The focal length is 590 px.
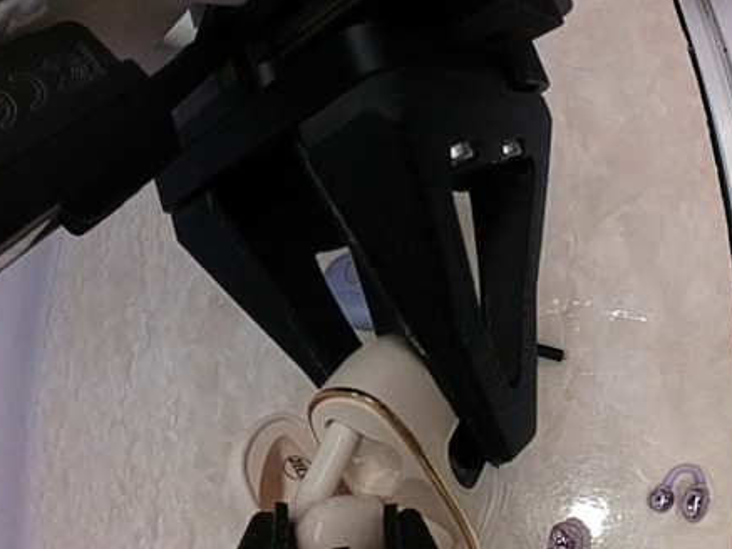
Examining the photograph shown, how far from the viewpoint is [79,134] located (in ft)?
0.210

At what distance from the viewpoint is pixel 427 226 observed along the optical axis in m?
0.094

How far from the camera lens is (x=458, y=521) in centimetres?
10.8

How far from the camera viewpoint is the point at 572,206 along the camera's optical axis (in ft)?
1.001

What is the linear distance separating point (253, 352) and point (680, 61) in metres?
0.340

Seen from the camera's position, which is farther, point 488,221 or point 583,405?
point 583,405

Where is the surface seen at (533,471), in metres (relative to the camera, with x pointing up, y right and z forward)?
(-0.101, 0.086, 0.284)

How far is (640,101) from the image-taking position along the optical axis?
0.291 m

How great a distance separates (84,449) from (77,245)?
247 millimetres

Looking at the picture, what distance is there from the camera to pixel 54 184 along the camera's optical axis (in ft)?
0.204

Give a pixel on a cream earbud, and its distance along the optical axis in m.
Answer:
[334, 543], 0.089 m

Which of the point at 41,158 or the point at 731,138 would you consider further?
the point at 731,138

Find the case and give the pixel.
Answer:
(272, 452)

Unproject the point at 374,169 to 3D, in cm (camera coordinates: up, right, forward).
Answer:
(1.6, 0.1, 9.2)

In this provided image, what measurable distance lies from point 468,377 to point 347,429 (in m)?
0.024

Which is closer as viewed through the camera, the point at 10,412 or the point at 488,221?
the point at 488,221

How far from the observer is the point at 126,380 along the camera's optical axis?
520 millimetres

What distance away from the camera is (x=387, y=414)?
10.2cm

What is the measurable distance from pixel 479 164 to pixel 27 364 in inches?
28.52
